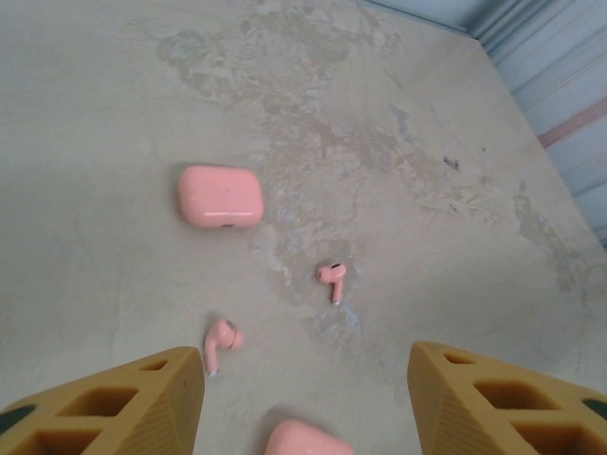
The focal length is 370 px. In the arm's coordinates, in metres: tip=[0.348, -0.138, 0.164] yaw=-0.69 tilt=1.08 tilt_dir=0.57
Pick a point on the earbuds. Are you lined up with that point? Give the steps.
Earbuds: pixel (332, 278)
Where the gripper would land if lowered straight down: (169, 404)
Error right in the image ≈ 0.103 m
Error up in the image ≈ 0.093 m
Image right, in the arm's axes = (cos(yaw), sin(yaw)) = (cos(-0.69), sin(-0.69)) = (0.771, -0.637)
Image up, in the arm's axes = (-sin(yaw), cos(yaw)) = (0.637, 0.771)
Move = error right × image right + error up × image up = 0.103 × (0.771, -0.637) + 0.093 × (0.637, 0.771) = (0.139, 0.006) m
Target = tip + move = (0.348, -0.138) + (0.139, 0.006) = (0.487, -0.132) m
Distance to move = √(0.139² + 0.006²) = 0.139 m
Lined up (within 0.02 m)? 0.139 ≥ 0.02, so no
